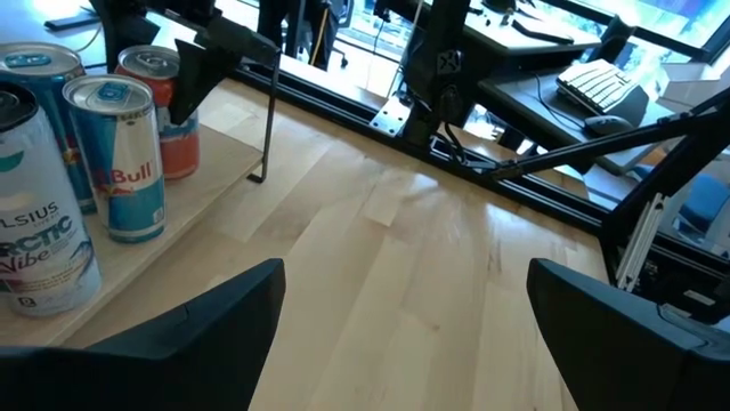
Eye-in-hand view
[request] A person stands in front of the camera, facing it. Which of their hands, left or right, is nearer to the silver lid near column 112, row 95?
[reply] right
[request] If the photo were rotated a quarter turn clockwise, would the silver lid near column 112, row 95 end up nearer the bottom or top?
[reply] top
